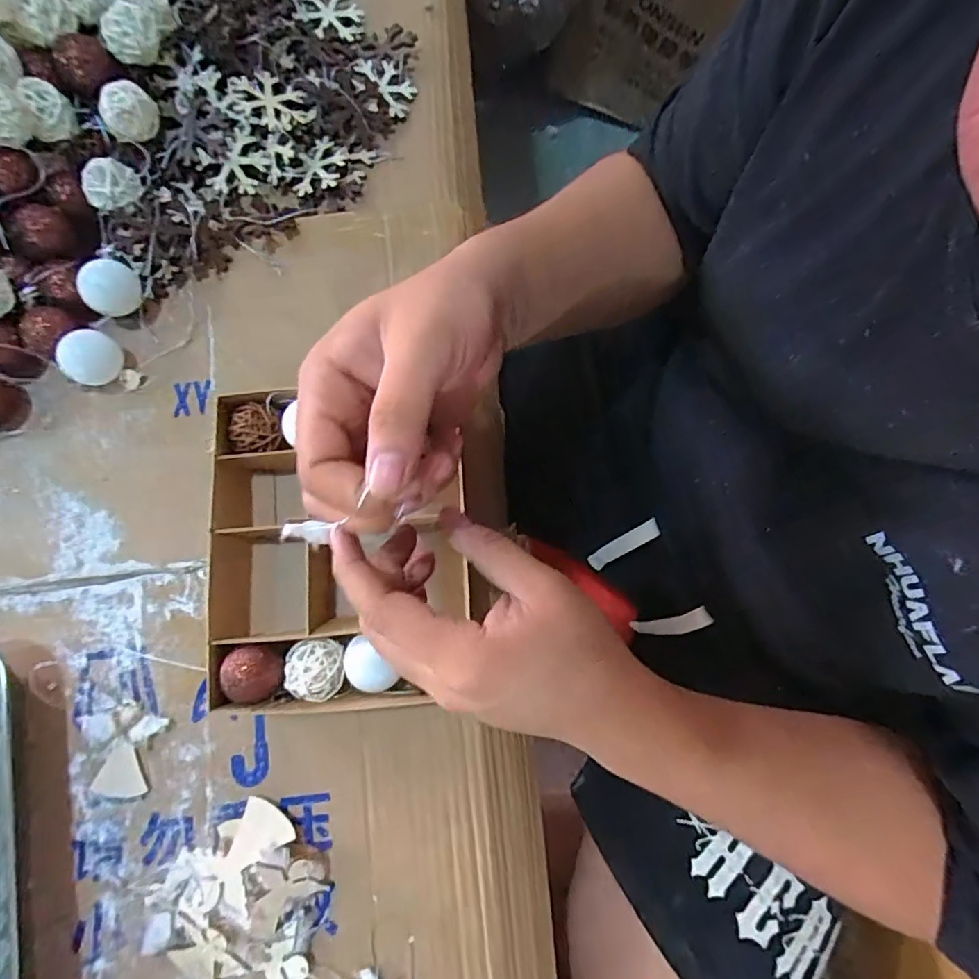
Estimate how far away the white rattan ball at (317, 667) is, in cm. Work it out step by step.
Opposite edges: (315, 639), (315, 703)
Physical size ≈ 4.2 cm
Size in pixels = 703 − 639 = 64 px
Focal length ≈ 550 px
Distance from the camera = focal length × physical size ÷ size in pixels = 550 × 4.2 ÷ 64 = 36.1 cm
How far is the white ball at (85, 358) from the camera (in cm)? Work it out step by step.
Opposite edges: (54, 358), (125, 358)
Physical size ≈ 5.3 cm
Size in pixels = 125 − 54 = 71 px
Distance from the camera = focal length × physical size ÷ size in pixels = 550 × 5.3 ÷ 71 = 41.1 cm
